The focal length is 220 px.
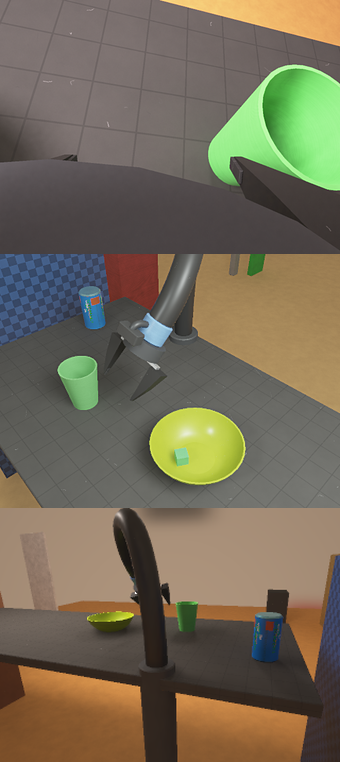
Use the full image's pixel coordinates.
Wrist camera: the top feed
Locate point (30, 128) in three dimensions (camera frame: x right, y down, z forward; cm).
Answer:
(-12.6, 0.2, 20.0)

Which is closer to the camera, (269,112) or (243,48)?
(269,112)

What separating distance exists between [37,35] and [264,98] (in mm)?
236

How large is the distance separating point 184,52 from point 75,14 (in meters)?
0.13

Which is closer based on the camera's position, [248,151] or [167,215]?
[167,215]

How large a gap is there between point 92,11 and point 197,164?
0.22 metres

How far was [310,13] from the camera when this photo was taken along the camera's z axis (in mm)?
1562

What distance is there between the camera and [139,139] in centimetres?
22.0

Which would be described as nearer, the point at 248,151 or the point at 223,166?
the point at 248,151

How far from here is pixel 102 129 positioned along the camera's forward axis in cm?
21.5

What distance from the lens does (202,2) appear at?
133.5cm

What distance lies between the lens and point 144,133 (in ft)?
0.73

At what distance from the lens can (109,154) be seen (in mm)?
208

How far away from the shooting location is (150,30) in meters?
0.27

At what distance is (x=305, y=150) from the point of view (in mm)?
190

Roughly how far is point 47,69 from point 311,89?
241mm

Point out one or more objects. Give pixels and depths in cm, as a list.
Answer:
- cup (290, 126): 20.1 cm

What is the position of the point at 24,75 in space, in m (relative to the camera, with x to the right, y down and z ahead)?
(-0.143, -0.051, 0.216)
